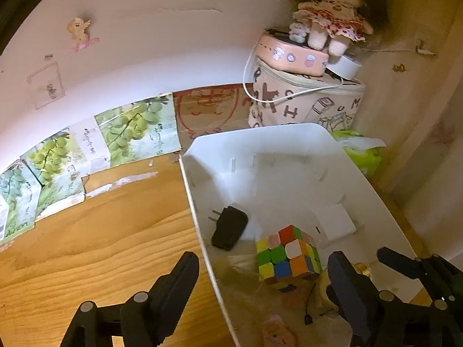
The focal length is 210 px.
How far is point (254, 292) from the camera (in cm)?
24.4
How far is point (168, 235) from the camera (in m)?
0.276
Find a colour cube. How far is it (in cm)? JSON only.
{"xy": [287, 256], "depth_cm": 20.6}
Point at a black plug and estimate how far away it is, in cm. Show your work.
Location: (231, 223)
Edges: (215, 246), (234, 207)
Size in pixels = sqrt((234 - 215)^2 + (246 - 207)^2) = 43 px
True size: about 6.0 cm
Depth = focal length * true size / size in pixels = 210 * 6.0 / 43 = 29.3 cm
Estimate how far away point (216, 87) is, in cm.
35.4
